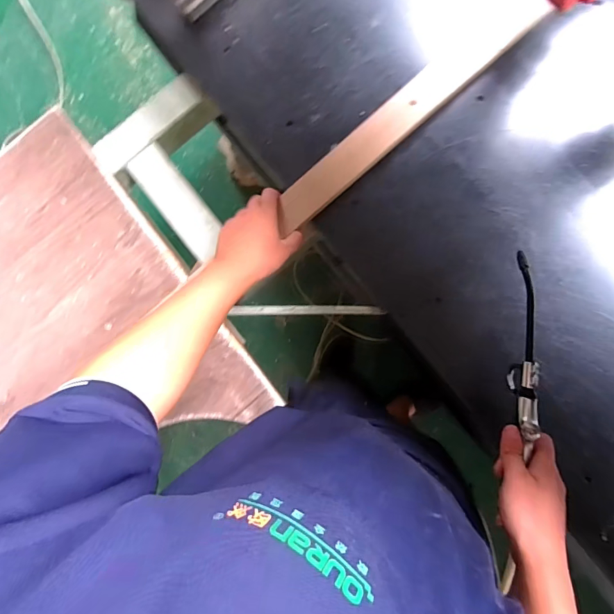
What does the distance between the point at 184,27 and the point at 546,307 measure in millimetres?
648

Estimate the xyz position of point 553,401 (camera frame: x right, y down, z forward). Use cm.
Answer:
(32.3, 12.3, 50.8)

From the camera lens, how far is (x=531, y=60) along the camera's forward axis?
524 mm

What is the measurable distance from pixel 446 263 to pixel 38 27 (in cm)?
169.5

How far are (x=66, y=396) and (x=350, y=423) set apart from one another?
0.254 meters

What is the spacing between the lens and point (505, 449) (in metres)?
0.418

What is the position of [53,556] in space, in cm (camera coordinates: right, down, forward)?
(-11.4, 11.2, 18.6)

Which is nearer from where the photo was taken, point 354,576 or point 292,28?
point 354,576

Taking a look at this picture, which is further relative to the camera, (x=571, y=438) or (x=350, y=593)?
(x=571, y=438)

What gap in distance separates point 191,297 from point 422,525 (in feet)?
0.988

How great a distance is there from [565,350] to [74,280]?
0.687 meters

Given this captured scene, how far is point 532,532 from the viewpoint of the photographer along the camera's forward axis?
36.3 cm

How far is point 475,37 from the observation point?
51.9 cm

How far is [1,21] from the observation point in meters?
1.422

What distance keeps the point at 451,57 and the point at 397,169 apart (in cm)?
17.0

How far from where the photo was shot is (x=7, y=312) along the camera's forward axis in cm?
59.9

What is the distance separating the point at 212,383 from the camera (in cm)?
56.2

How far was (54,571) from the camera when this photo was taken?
7.02 inches

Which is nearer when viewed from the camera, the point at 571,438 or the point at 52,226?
the point at 571,438

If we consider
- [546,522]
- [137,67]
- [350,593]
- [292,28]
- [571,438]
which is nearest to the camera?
[350,593]

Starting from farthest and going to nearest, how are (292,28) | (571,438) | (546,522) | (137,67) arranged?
1. (137,67)
2. (292,28)
3. (571,438)
4. (546,522)

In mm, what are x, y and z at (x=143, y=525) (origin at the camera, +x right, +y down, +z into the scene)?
(-83, 110, 208)

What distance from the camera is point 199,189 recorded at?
4.491ft
